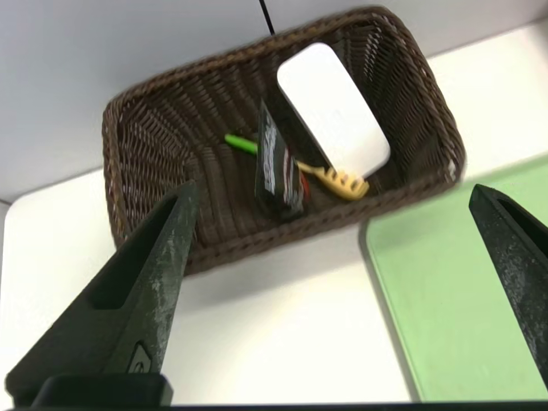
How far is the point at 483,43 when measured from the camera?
41.9 centimetres

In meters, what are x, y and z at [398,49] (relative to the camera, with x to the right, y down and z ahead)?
(0.115, -0.144, 0.328)

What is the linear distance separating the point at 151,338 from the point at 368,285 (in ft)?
0.984

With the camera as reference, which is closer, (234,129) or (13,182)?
(234,129)

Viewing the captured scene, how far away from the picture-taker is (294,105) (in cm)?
34.9

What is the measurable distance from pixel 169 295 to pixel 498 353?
32.0 centimetres

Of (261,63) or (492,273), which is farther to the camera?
(261,63)

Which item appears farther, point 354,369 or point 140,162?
point 140,162

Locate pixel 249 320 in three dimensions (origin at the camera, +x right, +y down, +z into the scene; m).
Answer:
(-0.023, 0.116, 0.373)

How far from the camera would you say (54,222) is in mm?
484

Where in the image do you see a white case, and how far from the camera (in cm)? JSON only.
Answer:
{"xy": [331, 108], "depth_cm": 34.9}

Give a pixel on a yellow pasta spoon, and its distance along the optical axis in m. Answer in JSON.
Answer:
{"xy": [343, 182], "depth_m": 0.361}

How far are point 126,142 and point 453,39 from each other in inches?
14.78

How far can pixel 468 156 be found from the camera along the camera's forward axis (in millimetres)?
373

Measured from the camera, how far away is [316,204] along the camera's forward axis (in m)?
0.387

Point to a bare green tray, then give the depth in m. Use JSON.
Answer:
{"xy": [446, 282], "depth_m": 0.333}

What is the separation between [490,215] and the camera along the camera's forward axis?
0.347 ft

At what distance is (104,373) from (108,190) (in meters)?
0.302

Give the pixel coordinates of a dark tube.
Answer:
(277, 166)

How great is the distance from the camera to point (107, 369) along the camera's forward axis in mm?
65

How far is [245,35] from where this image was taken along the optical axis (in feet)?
1.169
